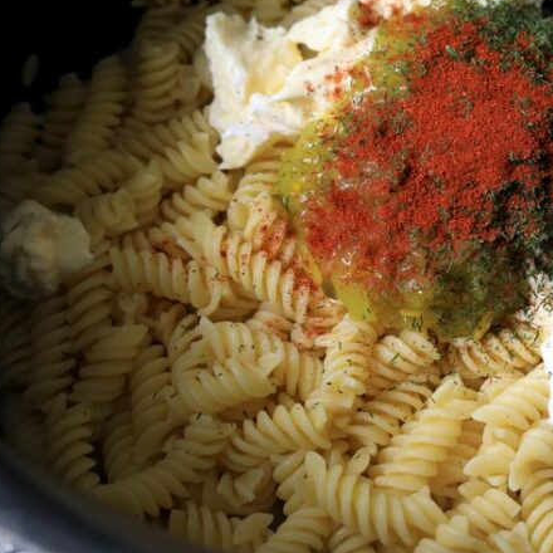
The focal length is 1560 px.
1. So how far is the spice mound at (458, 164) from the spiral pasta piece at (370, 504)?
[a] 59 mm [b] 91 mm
b
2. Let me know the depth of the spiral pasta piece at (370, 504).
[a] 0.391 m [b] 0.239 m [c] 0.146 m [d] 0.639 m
a
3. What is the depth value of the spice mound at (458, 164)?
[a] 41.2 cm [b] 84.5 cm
a
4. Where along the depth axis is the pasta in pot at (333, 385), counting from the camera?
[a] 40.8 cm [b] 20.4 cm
a
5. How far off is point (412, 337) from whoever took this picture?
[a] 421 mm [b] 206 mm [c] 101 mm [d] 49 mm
a
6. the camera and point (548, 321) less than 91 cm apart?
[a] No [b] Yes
b
